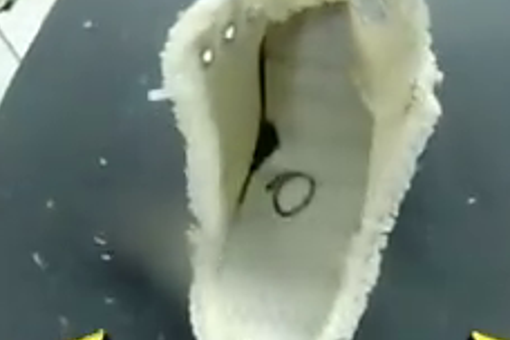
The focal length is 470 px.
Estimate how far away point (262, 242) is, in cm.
22.2
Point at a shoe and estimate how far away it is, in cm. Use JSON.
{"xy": [298, 68], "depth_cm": 25.8}
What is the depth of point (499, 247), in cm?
24.2
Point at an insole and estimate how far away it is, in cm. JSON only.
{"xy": [278, 280], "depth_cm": 21.6}
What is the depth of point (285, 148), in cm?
24.1
